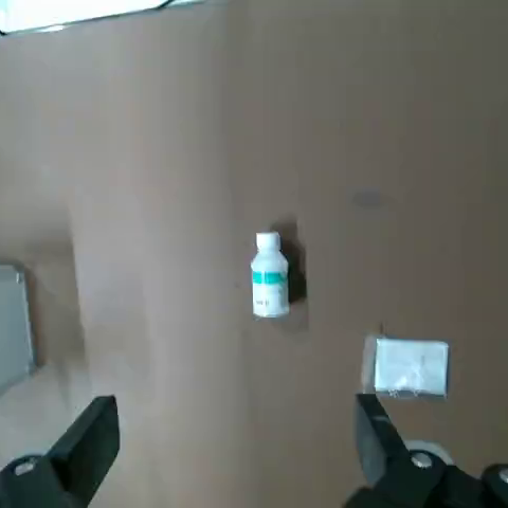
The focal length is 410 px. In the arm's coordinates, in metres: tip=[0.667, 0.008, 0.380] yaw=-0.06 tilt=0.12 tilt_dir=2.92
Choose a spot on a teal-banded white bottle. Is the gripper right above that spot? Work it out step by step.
Teal-banded white bottle: pixel (269, 280)
Spot straight below the gripper: (292, 269)
Error right in the picture: about -0.025 m
Error up in the picture: about -0.008 m
Picture right, in the arm's axes = (cos(yaw), sin(yaw)) = (cos(-0.06), sin(-0.06)) = (0.998, -0.060)
Picture up, in the arm's axes = (-sin(yaw), cos(yaw)) = (0.060, 0.998)
Move = error right * picture right + error up * picture up = -0.025 * (0.998, -0.060) + (-0.008) * (0.060, 0.998) = (-0.025, -0.006) m
Goal = tip + move = (0.667, 0.008) + (-0.025, -0.006) = (0.642, 0.002) m
Length of the move = sqrt((-0.025)^2 + (-0.006)^2) = 0.026 m
Lined up (within 0.02 m)? 0.026 >= 0.02, so no
